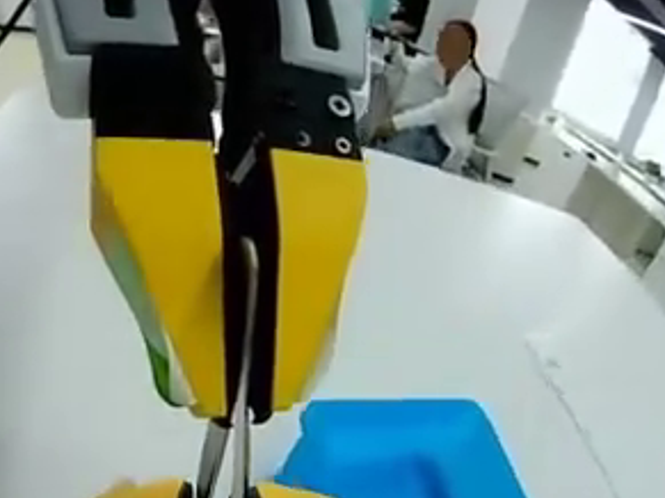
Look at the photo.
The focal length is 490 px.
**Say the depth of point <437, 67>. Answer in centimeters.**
222.1 cm.

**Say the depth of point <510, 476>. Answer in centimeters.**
23.9 cm.

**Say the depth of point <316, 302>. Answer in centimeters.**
8.4 cm.

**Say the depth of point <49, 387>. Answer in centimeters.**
22.4 cm.

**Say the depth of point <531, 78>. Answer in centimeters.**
400.5 cm.

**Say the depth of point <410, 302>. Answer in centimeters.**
45.2 cm.

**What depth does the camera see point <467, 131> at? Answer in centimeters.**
232.5 cm.

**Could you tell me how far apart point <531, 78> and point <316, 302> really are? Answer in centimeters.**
461.7 cm.

